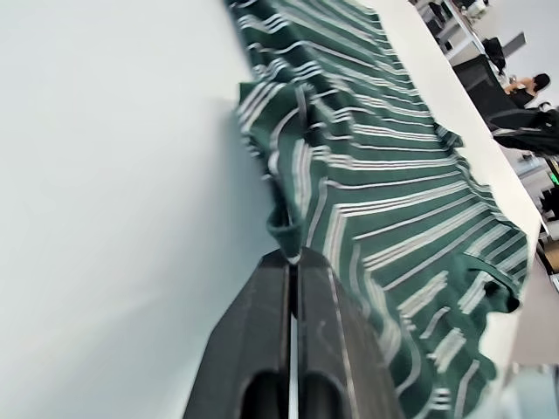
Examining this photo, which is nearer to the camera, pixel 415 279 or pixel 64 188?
pixel 64 188

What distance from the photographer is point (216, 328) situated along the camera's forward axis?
0.199 ft

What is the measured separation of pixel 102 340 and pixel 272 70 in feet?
0.623

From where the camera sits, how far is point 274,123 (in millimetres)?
133

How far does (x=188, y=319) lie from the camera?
0.347 feet

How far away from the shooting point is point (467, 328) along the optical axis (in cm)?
19.7

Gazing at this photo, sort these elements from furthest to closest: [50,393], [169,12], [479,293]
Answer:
[479,293], [169,12], [50,393]

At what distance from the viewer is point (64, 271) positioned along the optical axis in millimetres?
88

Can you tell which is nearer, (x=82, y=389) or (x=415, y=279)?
(x=82, y=389)

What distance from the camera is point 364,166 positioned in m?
0.212

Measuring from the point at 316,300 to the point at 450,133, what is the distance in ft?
1.298

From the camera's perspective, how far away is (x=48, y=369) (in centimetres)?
7.8

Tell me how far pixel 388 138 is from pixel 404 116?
0.086m

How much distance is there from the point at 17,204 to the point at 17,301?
31mm

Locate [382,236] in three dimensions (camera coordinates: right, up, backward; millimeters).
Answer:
(67, -6, -183)

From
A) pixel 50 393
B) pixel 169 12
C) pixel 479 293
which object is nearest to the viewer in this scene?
pixel 50 393

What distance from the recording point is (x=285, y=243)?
8.7 cm

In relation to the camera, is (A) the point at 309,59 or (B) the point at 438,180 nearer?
(A) the point at 309,59

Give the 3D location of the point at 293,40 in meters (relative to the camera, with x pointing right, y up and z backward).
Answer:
(0.007, 0.147, -0.209)

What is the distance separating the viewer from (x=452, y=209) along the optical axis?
285mm

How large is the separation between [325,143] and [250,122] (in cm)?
7.1

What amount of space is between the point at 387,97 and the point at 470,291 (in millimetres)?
236

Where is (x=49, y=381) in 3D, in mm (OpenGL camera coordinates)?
(-70, -46, -78)
